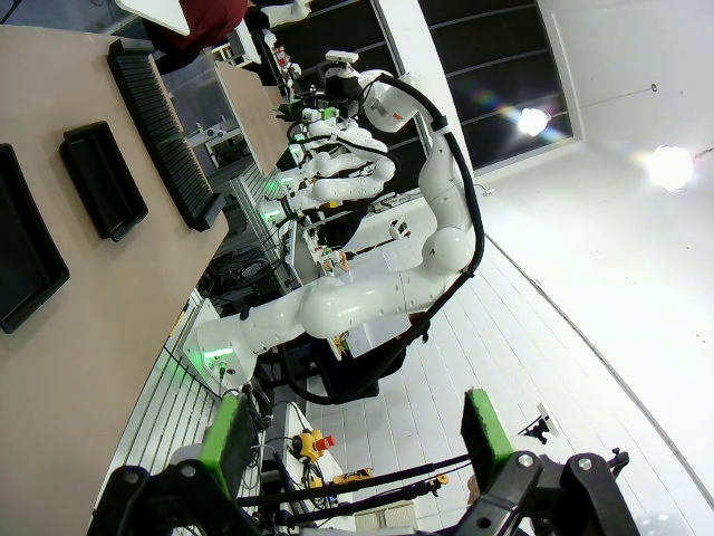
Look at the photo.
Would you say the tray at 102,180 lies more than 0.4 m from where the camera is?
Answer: yes
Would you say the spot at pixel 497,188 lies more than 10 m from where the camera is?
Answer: no
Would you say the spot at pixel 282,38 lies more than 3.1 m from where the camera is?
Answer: yes
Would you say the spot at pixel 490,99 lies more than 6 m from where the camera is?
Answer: no
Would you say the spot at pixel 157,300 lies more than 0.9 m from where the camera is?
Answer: no
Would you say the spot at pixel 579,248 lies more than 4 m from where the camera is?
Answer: no
